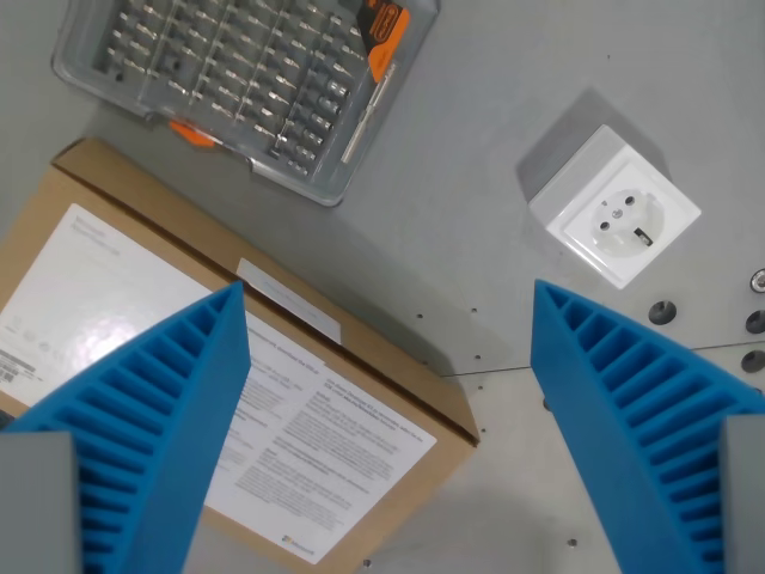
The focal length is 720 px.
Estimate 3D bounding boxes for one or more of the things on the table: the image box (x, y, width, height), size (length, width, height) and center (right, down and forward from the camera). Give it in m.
- white power socket: [530, 126, 170, 162]; [0.066, 0.061, 0.050]; [0.132, -0.047, 0.420] m

